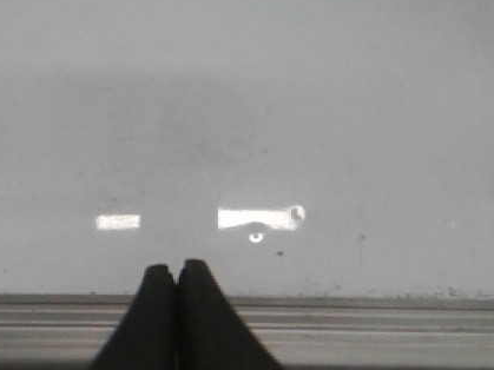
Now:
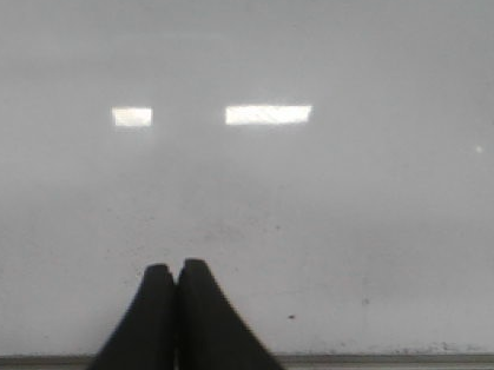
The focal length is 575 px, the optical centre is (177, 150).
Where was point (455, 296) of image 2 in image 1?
[460, 236]
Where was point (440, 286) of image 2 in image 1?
[442, 226]
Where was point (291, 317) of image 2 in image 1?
[280, 254]
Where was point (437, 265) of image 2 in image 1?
[439, 203]
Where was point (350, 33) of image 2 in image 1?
out of view
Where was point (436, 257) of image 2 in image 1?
[437, 194]
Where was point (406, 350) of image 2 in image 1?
[408, 295]
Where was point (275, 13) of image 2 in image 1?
out of view
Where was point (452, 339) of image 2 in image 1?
[459, 284]
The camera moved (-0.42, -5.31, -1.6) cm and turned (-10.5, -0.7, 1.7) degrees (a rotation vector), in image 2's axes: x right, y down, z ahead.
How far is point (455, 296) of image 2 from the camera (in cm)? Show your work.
Match in image 1: (460, 236)
Lens distortion: small
Corrected for the turn = (460, 236) rotated by (10.5, 0.7, -1.7) degrees = (467, 122)
Parallax in y = 122 − 296 = -174 px
Pixels from centre = 122 − 150 = -28 px
Depth = (focal length × move down − pixels from centre × move ahead) / parallax = (575 × (-5.31) − (-28) × (-1.6)) / (-174) = (-3053.25 − 44.8) / (-174) = -3098.05 / (-174) = 17.8 cm
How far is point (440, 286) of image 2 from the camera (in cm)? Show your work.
Match in image 1: (442, 226)
Lens distortion: small
Corrected for the turn = (442, 226) rotated by (10.5, 0.7, -1.7) degrees = (450, 112)
Parallax in y = 112 − 286 = -174 px
Pixels from centre = 112 − 150 = -38 px
Depth = (focal length × move down − pixels from centre × move ahead) / parallax = (575 × (-5.31) − (-38) × (-1.6)) / (-174) = (-3053.25 − 60.8) / (-174) = -3114.05 / (-174) = 17.9 cm
